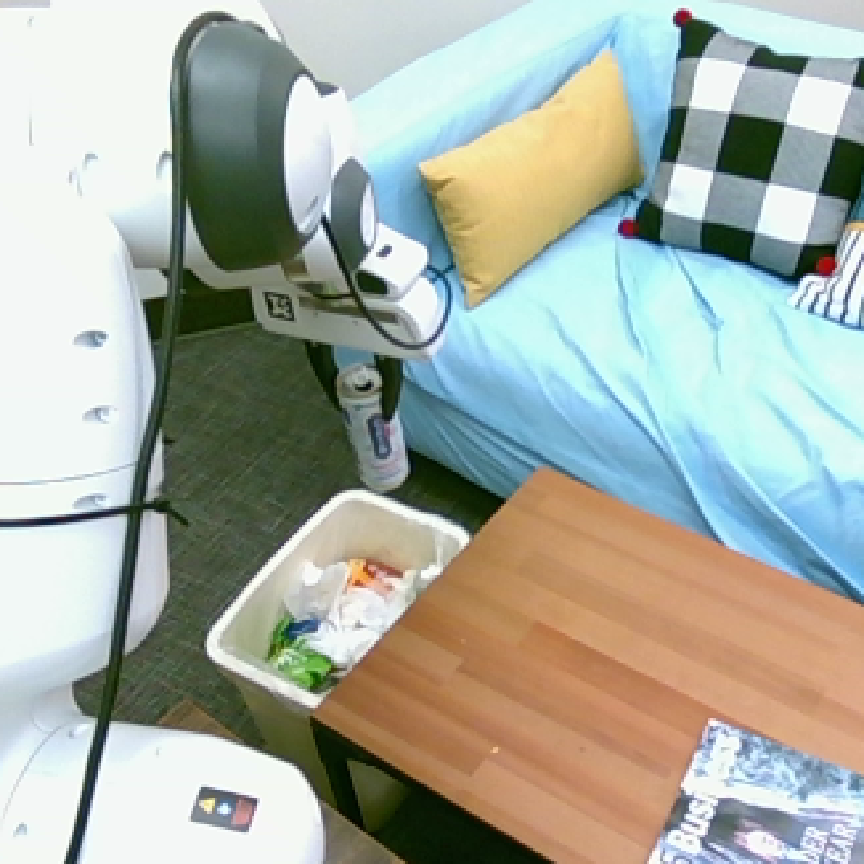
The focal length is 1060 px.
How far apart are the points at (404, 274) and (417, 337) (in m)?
0.063
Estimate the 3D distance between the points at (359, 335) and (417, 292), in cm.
8.3
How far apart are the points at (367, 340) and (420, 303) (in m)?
0.078
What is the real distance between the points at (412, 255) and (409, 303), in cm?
4.4
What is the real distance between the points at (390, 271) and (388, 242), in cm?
4.1
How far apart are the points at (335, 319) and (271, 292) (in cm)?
7.2
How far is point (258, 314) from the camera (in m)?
1.066
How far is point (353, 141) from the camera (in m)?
0.908
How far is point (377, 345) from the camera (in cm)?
103.0
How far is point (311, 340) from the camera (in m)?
1.073
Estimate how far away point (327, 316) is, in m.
1.030
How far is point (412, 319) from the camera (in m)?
0.981
